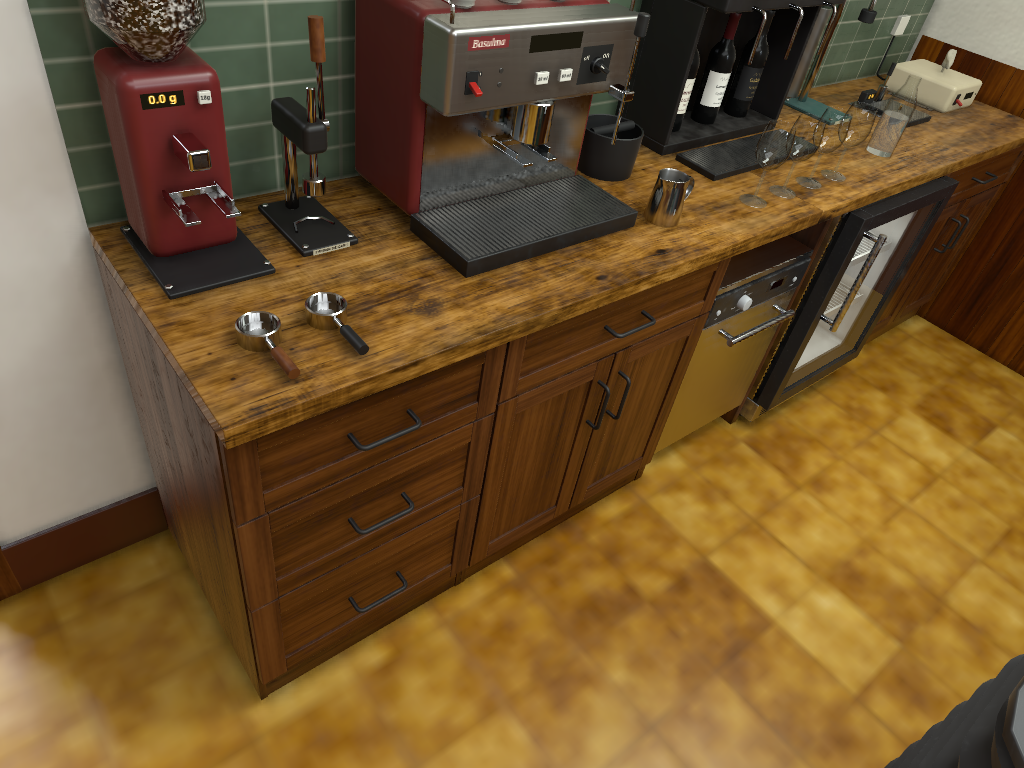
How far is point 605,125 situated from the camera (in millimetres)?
1801

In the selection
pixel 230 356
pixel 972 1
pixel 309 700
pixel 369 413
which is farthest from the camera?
pixel 972 1

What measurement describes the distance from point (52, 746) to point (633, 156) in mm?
1845

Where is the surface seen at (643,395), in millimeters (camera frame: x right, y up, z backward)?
(349, -30, -1929)

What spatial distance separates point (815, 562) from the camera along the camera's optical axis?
216.6 centimetres

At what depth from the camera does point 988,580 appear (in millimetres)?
2210

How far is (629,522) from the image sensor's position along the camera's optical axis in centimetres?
217.9

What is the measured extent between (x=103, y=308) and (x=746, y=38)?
1915 mm

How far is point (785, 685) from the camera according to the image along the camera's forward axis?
185.0 centimetres

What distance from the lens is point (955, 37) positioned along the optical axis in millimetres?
2880

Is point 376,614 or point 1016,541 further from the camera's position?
point 1016,541

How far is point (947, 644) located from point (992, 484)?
31.51 inches

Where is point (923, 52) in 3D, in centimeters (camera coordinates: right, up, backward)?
(168.6, 135.8, -298.1)

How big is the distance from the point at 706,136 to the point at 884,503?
1326 millimetres

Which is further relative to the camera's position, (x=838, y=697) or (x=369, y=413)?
(x=838, y=697)

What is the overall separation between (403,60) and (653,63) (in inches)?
34.04

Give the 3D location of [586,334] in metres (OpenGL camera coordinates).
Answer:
(0.160, 0.106, -1.558)

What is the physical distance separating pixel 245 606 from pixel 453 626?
2.002 ft

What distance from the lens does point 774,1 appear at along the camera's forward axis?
1814mm

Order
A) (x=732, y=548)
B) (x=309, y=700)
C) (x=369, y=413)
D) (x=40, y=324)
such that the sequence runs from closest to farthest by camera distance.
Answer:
(x=369, y=413)
(x=40, y=324)
(x=309, y=700)
(x=732, y=548)

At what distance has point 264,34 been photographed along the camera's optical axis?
134.8 centimetres

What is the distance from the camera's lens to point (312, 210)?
149.0cm
